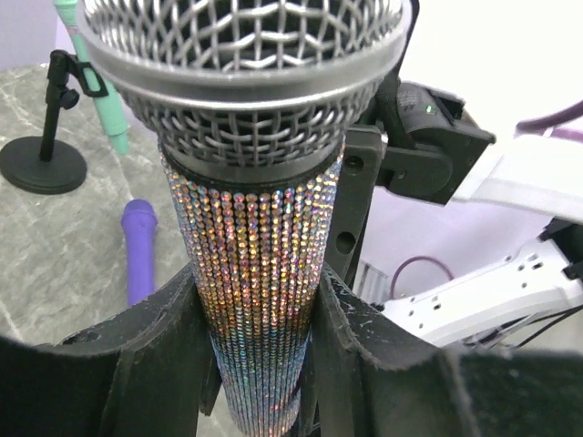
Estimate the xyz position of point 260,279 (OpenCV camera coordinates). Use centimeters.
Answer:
(-0.7, 1.5, 9.4)

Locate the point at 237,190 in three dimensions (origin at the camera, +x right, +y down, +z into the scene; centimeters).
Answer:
(-1.0, -0.5, 7.5)

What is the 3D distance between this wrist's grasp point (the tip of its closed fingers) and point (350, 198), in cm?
4.5

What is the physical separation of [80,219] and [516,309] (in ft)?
1.805

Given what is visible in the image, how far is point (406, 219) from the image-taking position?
28.07 inches

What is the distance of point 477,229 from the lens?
2.228 feet

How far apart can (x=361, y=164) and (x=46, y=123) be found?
1.725 feet

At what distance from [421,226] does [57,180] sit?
59.4 cm

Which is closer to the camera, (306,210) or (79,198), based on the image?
(306,210)

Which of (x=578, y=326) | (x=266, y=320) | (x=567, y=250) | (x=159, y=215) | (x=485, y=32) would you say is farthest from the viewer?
(x=578, y=326)

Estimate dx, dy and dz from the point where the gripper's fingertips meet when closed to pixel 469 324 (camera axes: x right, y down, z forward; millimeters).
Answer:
(193, 91, 257)

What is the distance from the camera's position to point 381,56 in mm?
62

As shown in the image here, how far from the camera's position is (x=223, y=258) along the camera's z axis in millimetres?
88

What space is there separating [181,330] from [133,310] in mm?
16

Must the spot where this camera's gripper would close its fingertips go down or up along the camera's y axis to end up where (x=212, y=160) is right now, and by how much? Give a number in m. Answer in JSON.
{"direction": "up", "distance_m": 0.029}

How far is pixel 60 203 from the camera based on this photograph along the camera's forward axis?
1.800 ft

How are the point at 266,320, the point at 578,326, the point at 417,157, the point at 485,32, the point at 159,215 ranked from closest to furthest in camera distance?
1. the point at 266,320
2. the point at 417,157
3. the point at 485,32
4. the point at 159,215
5. the point at 578,326

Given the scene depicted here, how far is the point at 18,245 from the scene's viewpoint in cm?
47.7

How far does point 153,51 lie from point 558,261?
0.423 meters

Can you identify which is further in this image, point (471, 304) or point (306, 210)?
point (471, 304)

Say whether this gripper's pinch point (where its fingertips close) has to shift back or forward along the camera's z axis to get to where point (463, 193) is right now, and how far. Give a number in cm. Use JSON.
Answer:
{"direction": "forward", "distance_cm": 13.2}

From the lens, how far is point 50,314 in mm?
439

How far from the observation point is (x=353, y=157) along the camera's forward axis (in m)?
0.156

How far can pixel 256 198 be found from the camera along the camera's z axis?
0.076 m

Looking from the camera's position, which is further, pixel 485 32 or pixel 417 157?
pixel 485 32

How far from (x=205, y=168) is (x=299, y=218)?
23mm

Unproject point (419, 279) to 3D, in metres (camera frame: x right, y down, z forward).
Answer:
(0.247, 0.119, 0.764)
